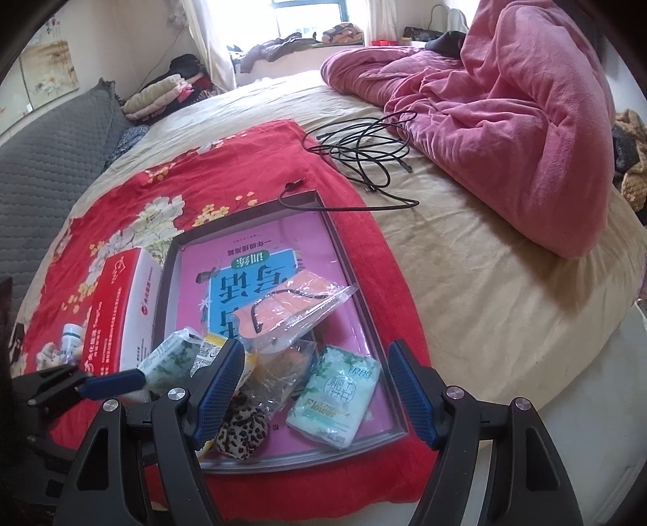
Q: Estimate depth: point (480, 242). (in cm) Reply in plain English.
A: The camera is 27.7 cm from point (480, 242).
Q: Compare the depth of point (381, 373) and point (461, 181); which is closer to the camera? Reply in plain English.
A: Point (381, 373) sits closer.
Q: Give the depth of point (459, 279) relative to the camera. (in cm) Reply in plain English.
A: Approximately 25.2 cm.
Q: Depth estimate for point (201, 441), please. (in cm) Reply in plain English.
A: Around 6.1 cm.
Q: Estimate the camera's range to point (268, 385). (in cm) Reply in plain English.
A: It's roughly 17.5 cm from the lens.
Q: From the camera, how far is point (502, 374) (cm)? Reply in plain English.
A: Estimated at 18.4 cm.
